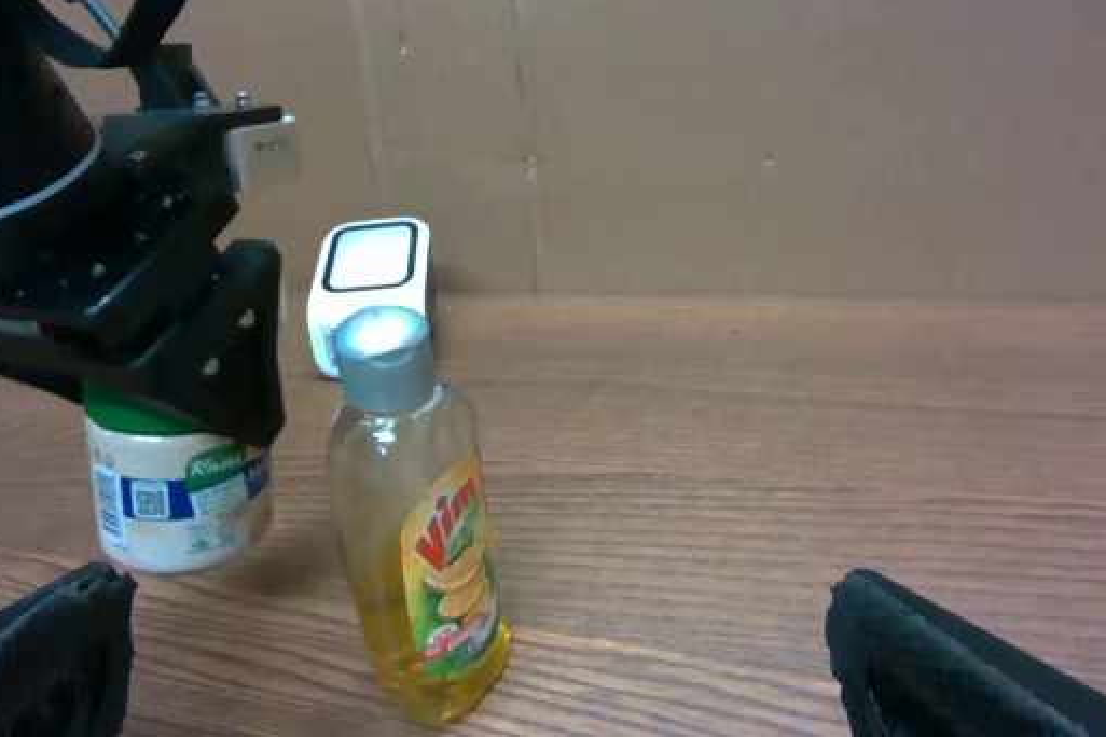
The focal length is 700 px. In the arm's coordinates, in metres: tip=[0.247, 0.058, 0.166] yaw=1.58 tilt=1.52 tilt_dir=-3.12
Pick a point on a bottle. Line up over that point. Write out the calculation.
Bottle: at (419, 546)
Going straight down, the gripper lands: below the image
Offset right in the image ~ -0.036 m
Offset up in the image ~ 0.106 m
Image right, in the arm's axes = (cos(yaw), sin(yaw)) = (cos(1.58), sin(1.58)) = (-0.009, 1.000)
Image up, in the arm's axes = (-sin(yaw), cos(yaw)) = (-1.000, -0.009)
Move = offset right * image right + offset up * image up = -0.036 * (-0.009, 1.000) + 0.106 * (-1.000, -0.009) = (-0.106, -0.037) m
New position = tip + move = (0.247, 0.058) + (-0.106, -0.037) = (0.141, 0.021) m
Length of the move = sqrt((-0.106)**2 + (-0.037)**2) = 0.112 m
Lined up already (within 0.02 m)? 0.112 >= 0.02, so no
